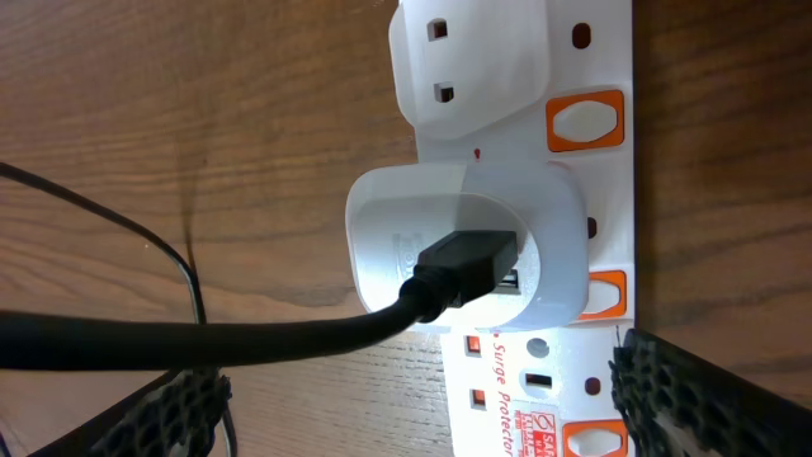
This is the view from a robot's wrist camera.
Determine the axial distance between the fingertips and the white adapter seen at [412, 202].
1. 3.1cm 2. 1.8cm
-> 1.
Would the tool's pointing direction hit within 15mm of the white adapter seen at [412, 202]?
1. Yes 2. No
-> 2.
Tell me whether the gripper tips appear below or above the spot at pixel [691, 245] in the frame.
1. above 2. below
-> 2.
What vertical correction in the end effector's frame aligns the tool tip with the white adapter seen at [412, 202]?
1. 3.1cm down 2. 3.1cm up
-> 2.
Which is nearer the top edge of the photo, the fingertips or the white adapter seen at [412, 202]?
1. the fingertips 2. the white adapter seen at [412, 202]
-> 2.
